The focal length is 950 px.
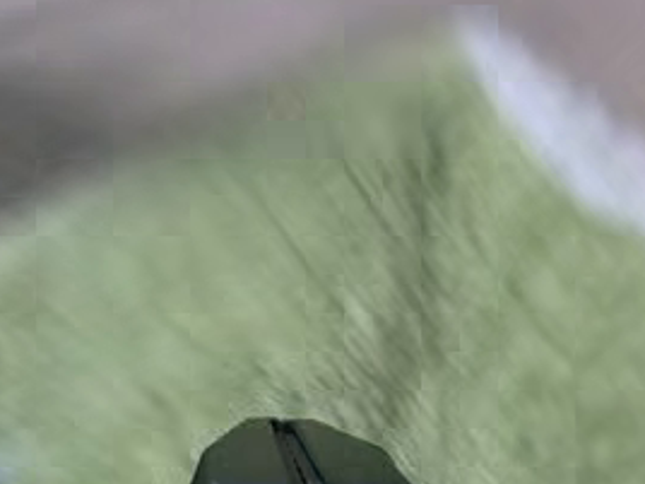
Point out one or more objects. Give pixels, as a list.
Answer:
- green cloth (453,328)

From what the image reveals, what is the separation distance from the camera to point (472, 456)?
0.335 ft

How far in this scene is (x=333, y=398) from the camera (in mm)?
113

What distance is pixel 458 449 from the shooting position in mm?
103

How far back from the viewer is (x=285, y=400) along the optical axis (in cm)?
11.4

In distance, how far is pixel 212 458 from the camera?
0.267 feet
